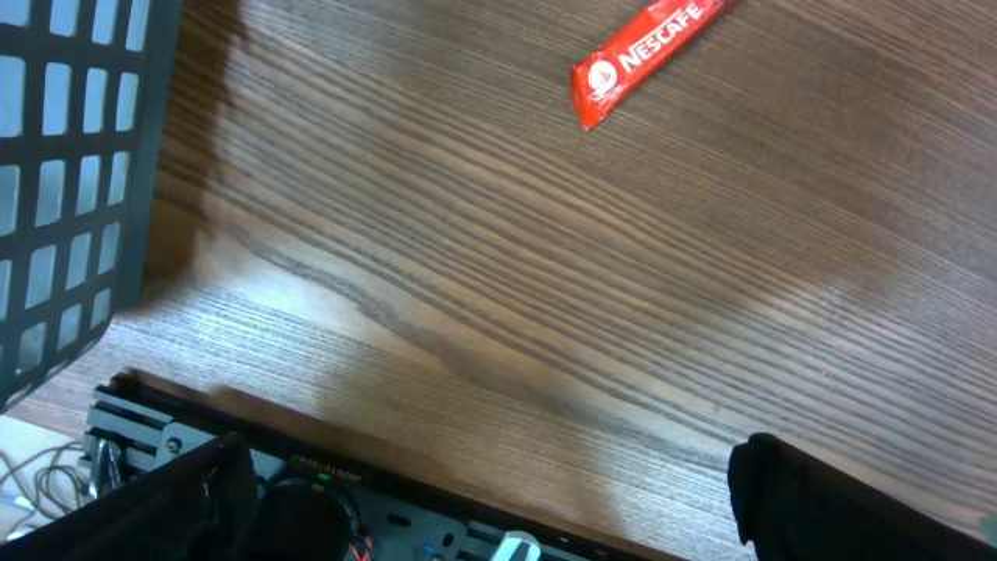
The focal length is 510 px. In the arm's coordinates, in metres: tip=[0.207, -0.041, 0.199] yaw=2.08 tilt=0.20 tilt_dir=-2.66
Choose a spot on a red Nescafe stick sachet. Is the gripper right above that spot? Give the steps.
Red Nescafe stick sachet: at (639, 38)
Spot straight below the gripper: (497, 246)
Error right in the picture ≈ 0.074 m
Error up in the picture ≈ 0.114 m
Picture right, in the arm's axes = (cos(yaw), sin(yaw)) = (cos(2.08), sin(2.08)) = (-0.487, 0.873)
Picture up, in the arm's axes = (-sin(yaw), cos(yaw)) = (-0.873, -0.487)
Move = error right · picture right + error up · picture up = 0.074 · (-0.487, 0.873) + 0.114 · (-0.873, -0.487) = (-0.136, 0.009) m
Goal = tip + move = (0.207, -0.041) + (-0.136, 0.009) = (0.071, -0.032) m
Distance to move = √((-0.136)² + 0.009²) = 0.136 m
Lined up (within 0.02 m)? 0.136 ≥ 0.02, so no
